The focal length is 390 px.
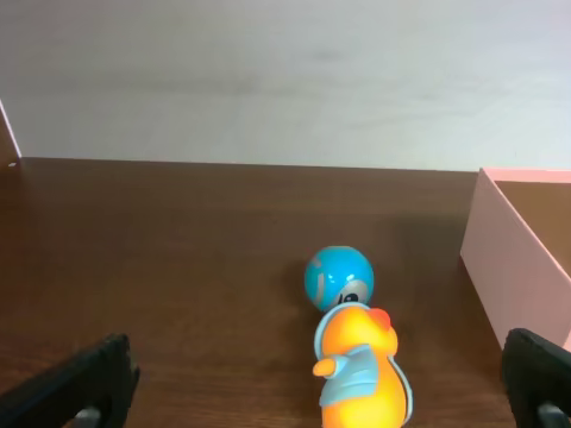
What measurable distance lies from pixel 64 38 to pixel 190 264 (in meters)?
0.429

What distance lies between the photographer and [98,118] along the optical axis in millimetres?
657

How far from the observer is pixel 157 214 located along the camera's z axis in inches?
20.30

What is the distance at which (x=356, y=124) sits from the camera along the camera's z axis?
0.593 meters

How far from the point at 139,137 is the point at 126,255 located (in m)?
0.289

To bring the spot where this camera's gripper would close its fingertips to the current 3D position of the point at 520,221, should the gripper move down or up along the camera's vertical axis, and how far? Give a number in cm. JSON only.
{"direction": "up", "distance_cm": 2.8}

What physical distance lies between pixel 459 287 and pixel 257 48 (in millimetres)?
424

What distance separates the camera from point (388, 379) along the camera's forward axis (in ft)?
0.755

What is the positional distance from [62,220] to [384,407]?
45.8cm

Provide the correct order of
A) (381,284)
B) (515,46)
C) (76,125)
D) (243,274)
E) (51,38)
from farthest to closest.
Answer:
1. (76,125)
2. (51,38)
3. (515,46)
4. (243,274)
5. (381,284)

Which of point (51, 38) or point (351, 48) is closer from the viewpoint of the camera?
point (351, 48)

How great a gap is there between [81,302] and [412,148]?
19.10 inches

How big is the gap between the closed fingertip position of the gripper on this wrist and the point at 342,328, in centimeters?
18.0

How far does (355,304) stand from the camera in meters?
0.281

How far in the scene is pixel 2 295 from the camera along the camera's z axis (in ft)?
1.278

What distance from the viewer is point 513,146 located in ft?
1.865

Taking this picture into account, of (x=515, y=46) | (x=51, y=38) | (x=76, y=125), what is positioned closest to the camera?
(x=515, y=46)

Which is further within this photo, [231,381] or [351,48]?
[351,48]

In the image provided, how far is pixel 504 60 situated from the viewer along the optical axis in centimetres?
51.2

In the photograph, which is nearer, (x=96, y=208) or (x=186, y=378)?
(x=186, y=378)

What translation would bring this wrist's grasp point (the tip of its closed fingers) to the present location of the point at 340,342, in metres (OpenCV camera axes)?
(0.030, 0.054, 0.165)

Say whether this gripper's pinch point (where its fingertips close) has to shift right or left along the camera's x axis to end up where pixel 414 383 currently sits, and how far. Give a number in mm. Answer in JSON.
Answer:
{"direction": "right", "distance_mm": 87}

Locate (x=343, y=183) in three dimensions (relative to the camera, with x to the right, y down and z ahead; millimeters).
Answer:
(87, -45, 573)

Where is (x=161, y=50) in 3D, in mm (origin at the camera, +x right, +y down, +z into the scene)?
(-181, -241, 586)

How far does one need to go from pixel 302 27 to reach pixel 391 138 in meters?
0.209

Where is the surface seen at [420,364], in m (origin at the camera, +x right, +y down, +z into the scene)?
(0.105, 0.117, 0.291)

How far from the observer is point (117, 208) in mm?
533
